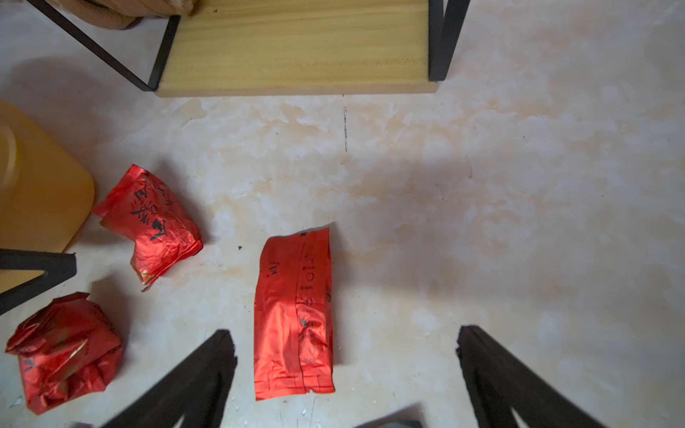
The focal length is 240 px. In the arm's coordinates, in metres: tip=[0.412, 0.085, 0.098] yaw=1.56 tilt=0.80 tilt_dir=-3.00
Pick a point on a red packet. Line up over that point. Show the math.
Red packet: pixel (293, 324)
Spot straight below the gripper: (363, 324)
Offset right in the image: about -0.046 m
Offset up in the image: about 0.001 m
Image right, in the arm's axes = (cos(yaw), sin(yaw)) = (cos(1.56), sin(1.56)) = (0.011, 1.000)
Image up, in the arm's axes = (-sin(yaw), cos(yaw)) = (-1.000, 0.011)
Move = offset right * image right + offset up * image up = -0.046 * (0.011, 1.000) + 0.001 * (-1.000, 0.011) = (-0.002, -0.046) m
Goal = tip + move = (0.412, 0.085) + (-0.002, -0.046) = (0.410, 0.039) m
Distance to move = sqrt((-0.002)^2 + (-0.046)^2) = 0.046 m
Lined up before moving (within 0.02 m)? 0.046 >= 0.02, so no
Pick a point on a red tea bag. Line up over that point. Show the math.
Red tea bag: pixel (65, 344)
Spot straight below the gripper: (363, 324)
Offset right in the image: about -0.200 m
Offset up in the image: about -0.011 m
Image right, in the arm's axes = (cos(yaw), sin(yaw)) = (cos(1.56), sin(1.56)) = (0.011, 1.000)
Image up, in the arm's axes = (-sin(yaw), cos(yaw)) = (-1.000, 0.011)
Move = offset right * image right + offset up * image up = -0.200 * (0.011, 1.000) + (-0.011) * (-1.000, 0.011) = (0.009, -0.200) m
Goal = tip + move = (0.412, 0.085) + (0.009, -0.200) = (0.421, -0.115) m
Distance to move = sqrt(0.009^2 + (-0.200)^2) = 0.200 m
Lined up before moving (within 0.02 m)? 0.200 >= 0.02, so no
